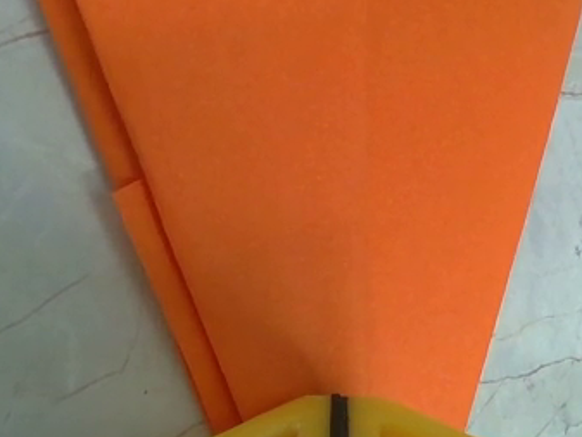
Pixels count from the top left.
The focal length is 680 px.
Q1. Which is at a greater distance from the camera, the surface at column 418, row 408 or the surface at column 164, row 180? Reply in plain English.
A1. The surface at column 418, row 408.

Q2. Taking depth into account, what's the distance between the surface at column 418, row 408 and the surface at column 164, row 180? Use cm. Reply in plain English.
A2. Just about 5.4 centimeters.

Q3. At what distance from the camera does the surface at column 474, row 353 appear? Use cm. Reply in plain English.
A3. The depth is 11.1 centimeters.

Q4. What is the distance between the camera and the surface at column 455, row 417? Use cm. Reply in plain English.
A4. Close to 11.0 centimeters.

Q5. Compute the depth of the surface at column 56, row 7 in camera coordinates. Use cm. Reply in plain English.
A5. It's roughly 7.4 centimeters from the lens.

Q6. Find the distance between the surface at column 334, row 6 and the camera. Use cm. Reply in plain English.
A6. Around 9.1 centimeters.

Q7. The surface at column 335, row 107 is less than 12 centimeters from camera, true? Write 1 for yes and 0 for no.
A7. 1

